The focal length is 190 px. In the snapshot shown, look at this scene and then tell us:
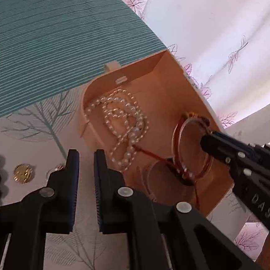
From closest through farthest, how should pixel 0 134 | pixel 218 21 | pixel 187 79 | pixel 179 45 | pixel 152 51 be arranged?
pixel 0 134
pixel 187 79
pixel 152 51
pixel 218 21
pixel 179 45

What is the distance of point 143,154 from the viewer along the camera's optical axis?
21.6 centimetres

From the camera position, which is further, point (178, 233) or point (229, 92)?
point (229, 92)

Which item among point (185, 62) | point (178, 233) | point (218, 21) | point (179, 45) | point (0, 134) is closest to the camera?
point (178, 233)

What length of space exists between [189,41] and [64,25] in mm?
276

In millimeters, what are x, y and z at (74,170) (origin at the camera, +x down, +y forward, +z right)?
(20, 97, -31)

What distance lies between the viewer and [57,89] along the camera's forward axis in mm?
203

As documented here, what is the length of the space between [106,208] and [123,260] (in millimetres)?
150

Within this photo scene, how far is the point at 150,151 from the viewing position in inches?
8.71

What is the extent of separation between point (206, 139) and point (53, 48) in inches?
8.50

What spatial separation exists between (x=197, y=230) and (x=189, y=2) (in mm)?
379

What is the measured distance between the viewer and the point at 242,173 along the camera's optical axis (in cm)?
12.4

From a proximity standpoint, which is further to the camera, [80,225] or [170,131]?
[170,131]

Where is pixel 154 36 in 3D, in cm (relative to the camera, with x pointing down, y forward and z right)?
(-15.8, 28.5, 3.9)

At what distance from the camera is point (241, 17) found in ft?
0.889

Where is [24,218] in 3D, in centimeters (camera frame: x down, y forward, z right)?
(3.4, 5.9, -3.9)

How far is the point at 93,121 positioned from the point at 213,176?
0.573ft

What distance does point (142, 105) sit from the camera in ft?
0.768

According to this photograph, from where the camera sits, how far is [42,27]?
21.8 cm

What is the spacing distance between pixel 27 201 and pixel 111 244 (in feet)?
0.477

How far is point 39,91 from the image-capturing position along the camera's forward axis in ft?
0.637

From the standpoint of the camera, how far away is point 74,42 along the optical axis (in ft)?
0.751

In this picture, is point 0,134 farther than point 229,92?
No
